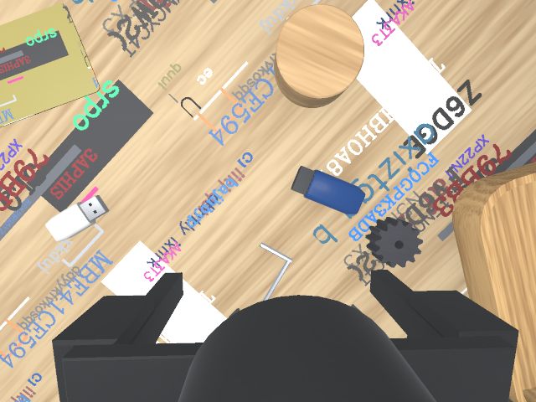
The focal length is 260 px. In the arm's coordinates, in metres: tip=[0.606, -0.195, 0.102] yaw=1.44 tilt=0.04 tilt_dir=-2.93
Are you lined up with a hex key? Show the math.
Hex key: at (280, 272)
Going straight down, the gripper lands at: (274, 260)
Error right in the image: about 0.004 m
Error up in the image: about -0.008 m
Image right, in the arm's axes = (cos(yaw), sin(yaw)) = (cos(1.44), sin(1.44)) = (0.130, 0.991)
Image up, in the arm's axes = (-sin(yaw), cos(yaw)) = (-0.991, 0.130)
Move = error right * image right + error up * image up = 0.004 * (0.130, 0.991) + (-0.008) * (-0.991, 0.130) = (0.008, 0.003) m
Target = tip + move = (0.606, -0.195) + (0.008, 0.003) = (0.614, -0.192) m
Distance to move = sqrt(0.008^2 + 0.003^2) = 0.009 m
Lined up (within 0.02 m)? 0.009 < 0.02, so yes
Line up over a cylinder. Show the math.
Cylinder: at (317, 55)
Going straight down, the gripper lands at: (274, 260)
Error right in the image: about 0.023 m
Error up in the image: about 0.122 m
Image right, in the arm's axes = (cos(yaw), sin(yaw)) = (cos(1.44), sin(1.44)) = (0.130, 0.991)
Image up, in the arm's axes = (-sin(yaw), cos(yaw)) = (-0.991, 0.130)
Move = error right * image right + error up * image up = 0.023 * (0.130, 0.991) + 0.122 * (-0.991, 0.130) = (-0.118, 0.039) m
Target = tip + move = (0.606, -0.195) + (-0.118, 0.039) = (0.488, -0.156) m
Distance to move = sqrt((-0.118)^2 + 0.039^2) = 0.124 m
Lined up before the move (within 0.02 m)? 0.124 >= 0.02, so no
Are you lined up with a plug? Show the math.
Plug: at (328, 190)
Going straight down, the gripper lands at: (274, 260)
Error right in the image: about 0.033 m
Error up in the image: about 0.048 m
Image right, in the arm's axes = (cos(yaw), sin(yaw)) = (cos(1.44), sin(1.44)) = (0.130, 0.991)
Image up, in the arm's axes = (-sin(yaw), cos(yaw)) = (-0.991, 0.130)
Move = error right * image right + error up * image up = 0.033 * (0.130, 0.991) + 0.048 * (-0.991, 0.130) = (-0.043, 0.039) m
Target = tip + move = (0.606, -0.195) + (-0.043, 0.039) = (0.563, -0.156) m
Distance to move = sqrt((-0.043)^2 + 0.039^2) = 0.058 m
Lined up (within 0.02 m)? 0.058 >= 0.02, so no
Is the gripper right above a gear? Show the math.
Gear: at (388, 239)
Going straight down, the gripper lands at: (274, 260)
Error right in the image: about 0.070 m
Error up in the image: about 0.018 m
Image right, in the arm's axes = (cos(yaw), sin(yaw)) = (cos(1.44), sin(1.44)) = (0.130, 0.991)
Image up, in the arm's axes = (-sin(yaw), cos(yaw)) = (-0.991, 0.130)
Move = error right * image right + error up * image up = 0.070 * (0.130, 0.991) + 0.018 * (-0.991, 0.130) = (-0.009, 0.072) m
Target = tip + move = (0.606, -0.195) + (-0.009, 0.072) = (0.597, -0.123) m
Distance to move = sqrt((-0.009)^2 + 0.072^2) = 0.073 m
Lined up (within 0.02 m)? 0.073 >= 0.02, so no
